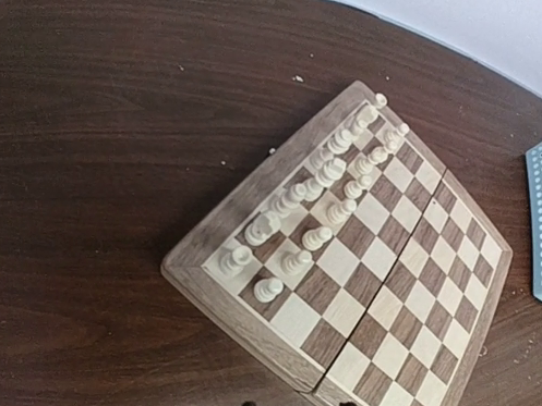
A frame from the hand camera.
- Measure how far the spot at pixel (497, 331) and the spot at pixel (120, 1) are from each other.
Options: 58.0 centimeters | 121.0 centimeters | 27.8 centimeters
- 58.0 centimeters
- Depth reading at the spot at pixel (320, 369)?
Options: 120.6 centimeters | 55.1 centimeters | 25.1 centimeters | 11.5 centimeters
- 25.1 centimeters
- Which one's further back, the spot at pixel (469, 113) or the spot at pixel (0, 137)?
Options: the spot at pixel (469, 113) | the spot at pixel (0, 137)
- the spot at pixel (469, 113)
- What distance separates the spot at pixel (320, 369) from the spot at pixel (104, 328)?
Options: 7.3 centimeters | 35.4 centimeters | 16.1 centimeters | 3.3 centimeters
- 16.1 centimeters
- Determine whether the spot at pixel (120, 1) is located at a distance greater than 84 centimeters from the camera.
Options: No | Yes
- No
